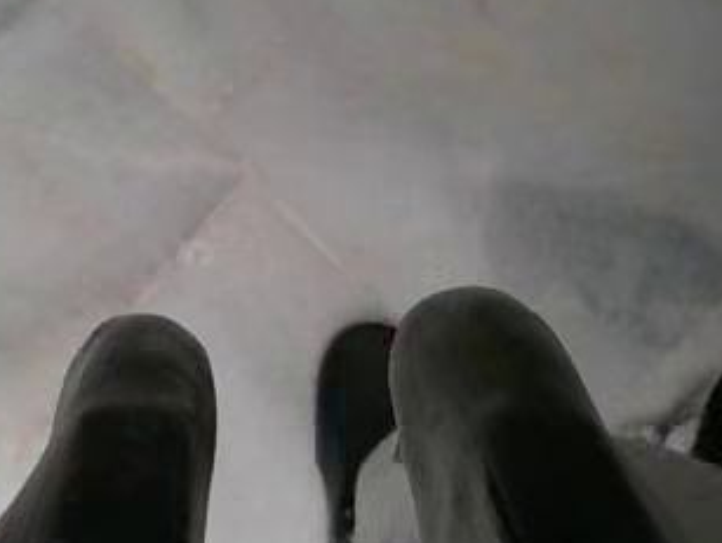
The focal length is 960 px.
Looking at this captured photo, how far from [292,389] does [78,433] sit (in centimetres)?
56.6

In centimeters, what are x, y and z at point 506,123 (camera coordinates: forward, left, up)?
(64.1, -9.3, 9.5)

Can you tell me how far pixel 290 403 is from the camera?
634 mm

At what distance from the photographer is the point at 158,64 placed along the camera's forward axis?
623 mm

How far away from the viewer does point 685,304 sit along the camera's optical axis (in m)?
0.651

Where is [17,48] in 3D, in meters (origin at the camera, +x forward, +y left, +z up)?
(0.617, 0.227, 0.148)

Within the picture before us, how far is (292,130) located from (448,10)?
12.6 centimetres

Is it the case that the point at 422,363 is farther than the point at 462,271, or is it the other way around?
the point at 462,271

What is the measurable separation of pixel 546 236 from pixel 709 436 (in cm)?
16.8

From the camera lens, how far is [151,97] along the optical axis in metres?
0.624

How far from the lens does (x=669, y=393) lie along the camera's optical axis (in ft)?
2.138

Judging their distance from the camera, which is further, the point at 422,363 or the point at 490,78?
the point at 490,78

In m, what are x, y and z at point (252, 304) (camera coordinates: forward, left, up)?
(0.631, 0.072, -0.022)

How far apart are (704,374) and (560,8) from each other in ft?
0.840

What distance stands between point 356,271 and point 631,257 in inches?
7.03

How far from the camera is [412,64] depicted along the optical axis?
2.085 feet

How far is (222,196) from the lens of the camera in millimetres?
629

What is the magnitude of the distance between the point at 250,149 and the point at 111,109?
9.6 cm

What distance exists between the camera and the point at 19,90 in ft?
2.027

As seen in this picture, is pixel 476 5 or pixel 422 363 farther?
pixel 476 5

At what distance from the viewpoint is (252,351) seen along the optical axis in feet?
2.074
